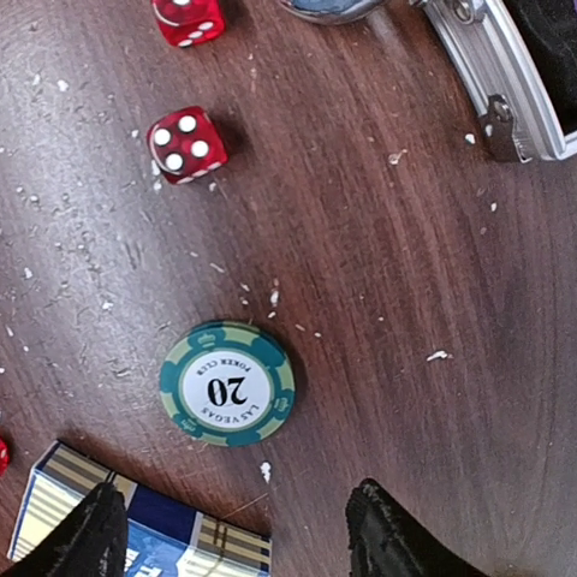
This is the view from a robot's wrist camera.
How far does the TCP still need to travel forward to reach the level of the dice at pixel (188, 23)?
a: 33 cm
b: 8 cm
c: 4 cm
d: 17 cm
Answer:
c
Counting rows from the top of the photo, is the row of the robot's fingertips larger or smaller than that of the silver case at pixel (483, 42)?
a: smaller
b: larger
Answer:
b
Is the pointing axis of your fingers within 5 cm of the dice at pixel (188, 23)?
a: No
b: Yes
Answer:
a
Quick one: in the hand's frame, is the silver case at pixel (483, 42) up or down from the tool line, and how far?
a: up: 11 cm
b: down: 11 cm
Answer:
a
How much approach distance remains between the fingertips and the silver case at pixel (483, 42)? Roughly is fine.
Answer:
3 cm
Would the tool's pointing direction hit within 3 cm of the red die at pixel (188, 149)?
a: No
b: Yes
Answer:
a
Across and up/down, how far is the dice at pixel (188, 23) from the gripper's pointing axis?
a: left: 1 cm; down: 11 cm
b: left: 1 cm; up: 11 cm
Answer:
b
